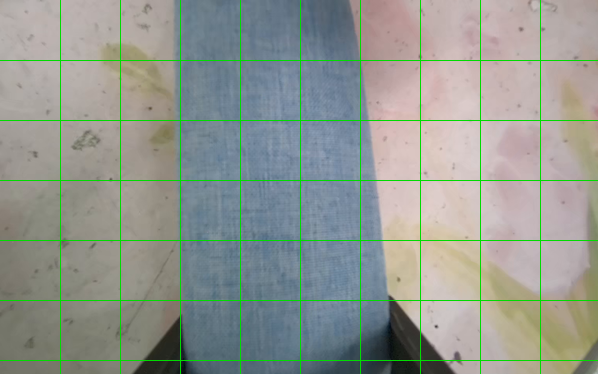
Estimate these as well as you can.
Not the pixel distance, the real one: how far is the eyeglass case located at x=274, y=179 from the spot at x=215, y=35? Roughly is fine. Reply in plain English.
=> Close to 0.04 m.
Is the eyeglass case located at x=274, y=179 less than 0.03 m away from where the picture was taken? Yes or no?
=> No.
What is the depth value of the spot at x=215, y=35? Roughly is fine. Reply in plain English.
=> Around 0.07 m.
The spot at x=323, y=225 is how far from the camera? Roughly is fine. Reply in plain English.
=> Depth: 0.07 m.
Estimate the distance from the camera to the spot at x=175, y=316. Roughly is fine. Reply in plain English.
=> It's 0.10 m away.
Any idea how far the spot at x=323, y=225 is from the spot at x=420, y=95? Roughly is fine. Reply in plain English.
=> About 0.09 m, straight-line.
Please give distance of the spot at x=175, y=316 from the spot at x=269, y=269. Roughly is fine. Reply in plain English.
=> ~0.05 m
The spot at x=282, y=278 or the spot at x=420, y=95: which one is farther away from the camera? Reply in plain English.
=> The spot at x=420, y=95 lies farther out.
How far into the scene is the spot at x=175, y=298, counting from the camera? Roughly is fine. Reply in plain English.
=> About 0.10 m from the camera.
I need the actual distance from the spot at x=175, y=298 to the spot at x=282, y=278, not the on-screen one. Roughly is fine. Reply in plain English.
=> Straight line: 0.05 m.
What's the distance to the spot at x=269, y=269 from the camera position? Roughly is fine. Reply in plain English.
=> About 0.07 m from the camera.
